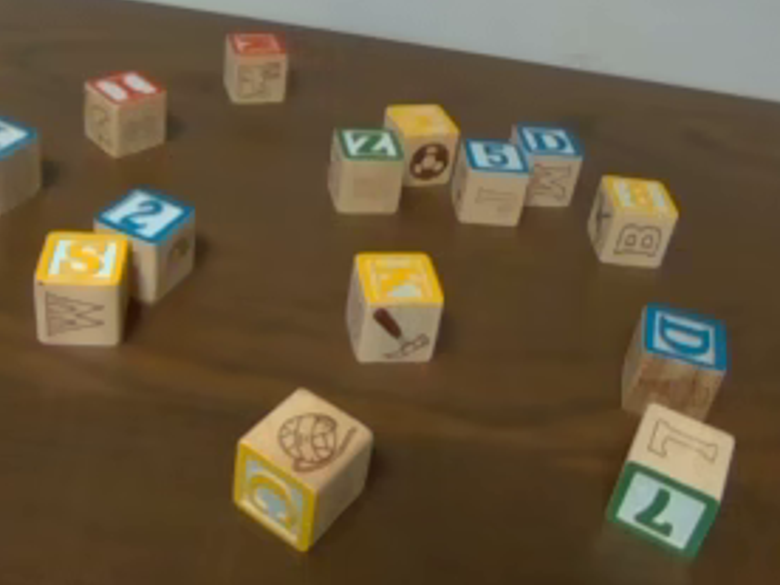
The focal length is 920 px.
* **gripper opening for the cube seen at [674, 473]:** 30 mm.
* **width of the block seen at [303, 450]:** 42 mm.
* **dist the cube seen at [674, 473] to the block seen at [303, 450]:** 116 mm.
